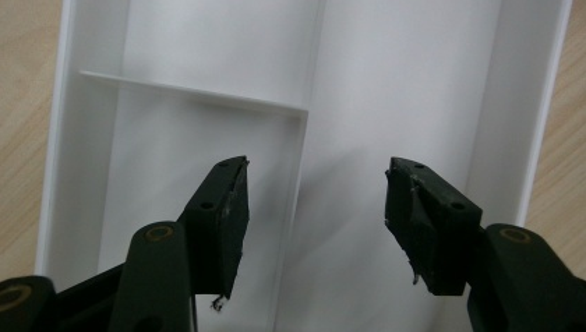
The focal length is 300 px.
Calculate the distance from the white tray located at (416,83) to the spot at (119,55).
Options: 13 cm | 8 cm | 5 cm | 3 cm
13 cm
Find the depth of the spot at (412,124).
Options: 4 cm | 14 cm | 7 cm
14 cm
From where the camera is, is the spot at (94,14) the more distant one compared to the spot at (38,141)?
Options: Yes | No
No
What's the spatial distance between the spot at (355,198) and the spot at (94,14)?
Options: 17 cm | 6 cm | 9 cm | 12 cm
12 cm
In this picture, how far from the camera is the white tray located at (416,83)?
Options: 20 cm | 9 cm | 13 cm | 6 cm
13 cm
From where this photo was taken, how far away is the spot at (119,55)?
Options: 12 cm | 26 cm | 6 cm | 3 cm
12 cm
